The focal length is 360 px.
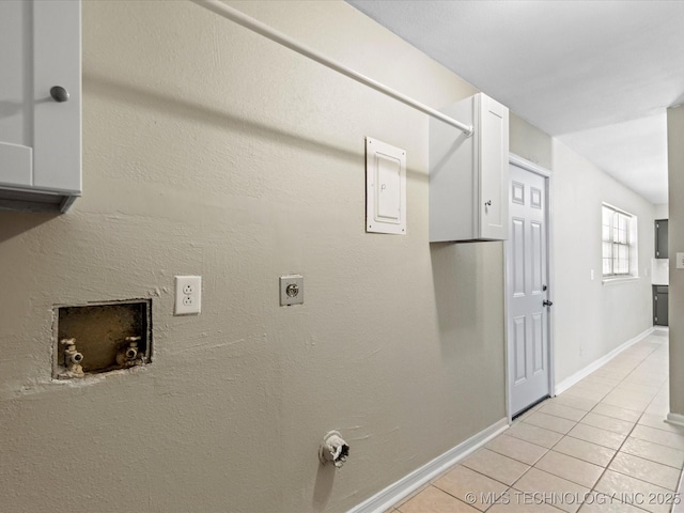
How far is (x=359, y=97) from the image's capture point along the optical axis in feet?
5.76

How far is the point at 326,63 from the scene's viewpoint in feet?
4.29

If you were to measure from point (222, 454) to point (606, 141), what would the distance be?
4.37 m

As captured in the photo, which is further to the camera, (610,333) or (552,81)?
(610,333)

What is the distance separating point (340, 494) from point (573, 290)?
3.34 metres

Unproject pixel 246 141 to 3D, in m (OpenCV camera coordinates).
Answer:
(-0.37, -0.44, 1.37)

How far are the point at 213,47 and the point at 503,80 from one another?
6.47ft

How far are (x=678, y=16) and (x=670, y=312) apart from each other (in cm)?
220

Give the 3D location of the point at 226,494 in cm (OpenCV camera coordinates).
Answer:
(-42, 86, 130)

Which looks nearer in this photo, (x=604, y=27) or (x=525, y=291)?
(x=604, y=27)

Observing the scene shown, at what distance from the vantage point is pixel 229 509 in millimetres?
1313

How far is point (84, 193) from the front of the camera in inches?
40.7

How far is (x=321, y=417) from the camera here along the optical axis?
5.24 ft

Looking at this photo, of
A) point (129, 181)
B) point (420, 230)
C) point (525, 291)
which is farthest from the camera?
point (525, 291)

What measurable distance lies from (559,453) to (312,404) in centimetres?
188

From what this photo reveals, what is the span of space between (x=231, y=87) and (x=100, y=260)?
2.49 feet

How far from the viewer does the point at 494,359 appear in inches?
104

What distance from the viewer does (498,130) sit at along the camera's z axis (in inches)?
79.4

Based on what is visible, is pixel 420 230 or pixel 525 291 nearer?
pixel 420 230

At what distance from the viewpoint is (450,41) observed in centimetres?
199

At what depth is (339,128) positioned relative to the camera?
1.67m

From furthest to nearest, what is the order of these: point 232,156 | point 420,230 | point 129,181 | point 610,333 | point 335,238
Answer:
point 610,333 → point 420,230 → point 335,238 → point 232,156 → point 129,181

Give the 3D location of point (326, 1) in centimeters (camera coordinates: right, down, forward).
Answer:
(-7, -115, 162)
